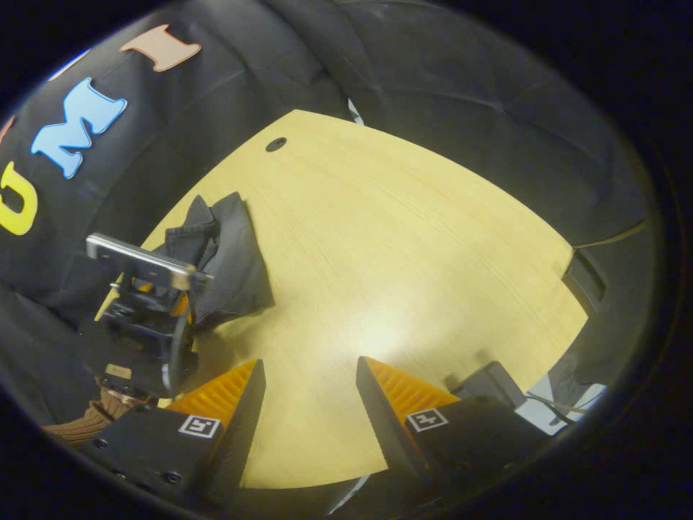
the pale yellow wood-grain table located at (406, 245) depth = 9.9 inches
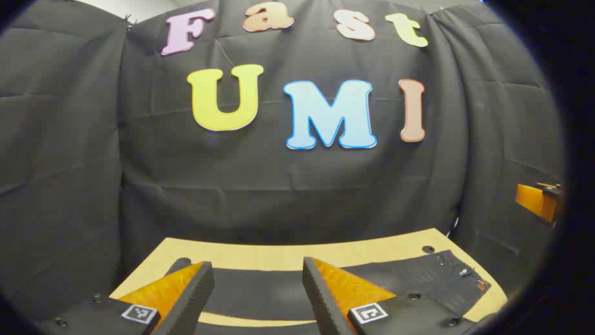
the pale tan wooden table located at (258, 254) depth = 25.3 inches
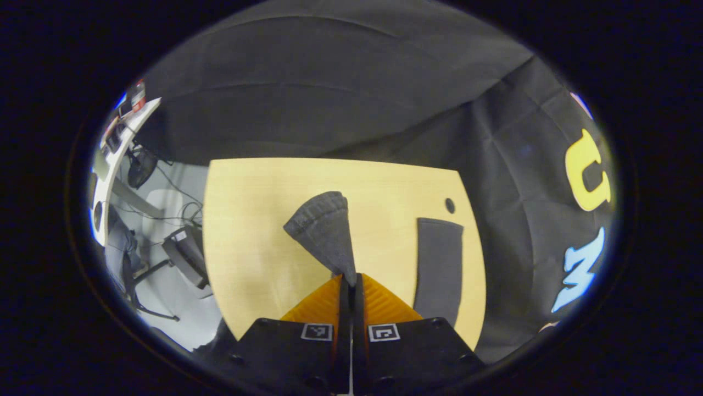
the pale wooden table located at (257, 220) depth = 12.4 inches
